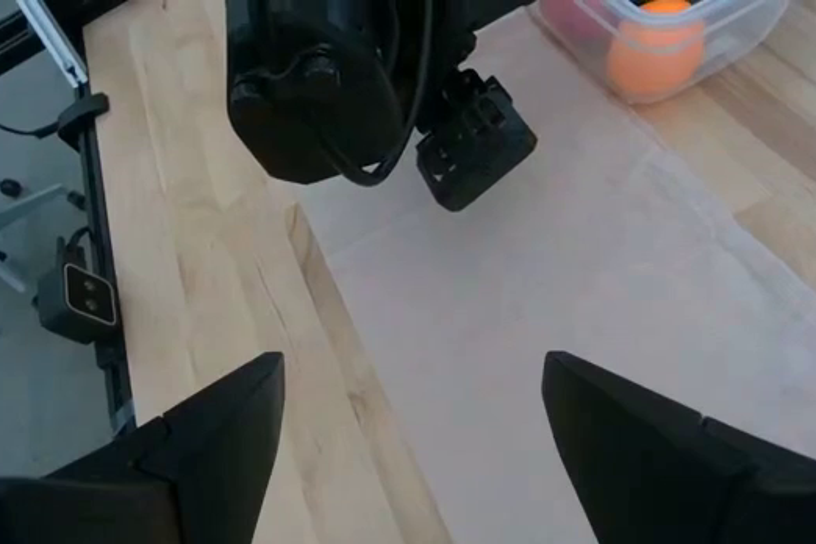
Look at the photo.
Determine if the orange ball is positioned left of the end effector.
=> No.
Can you tell how far the orange ball is from the camera?
=> Maybe 30.2 centimeters.
In the wrist camera's image, what's the vertical gap between the orange ball and the gripper's pointing direction?
=> Shift 8.0 centimeters up to line up.
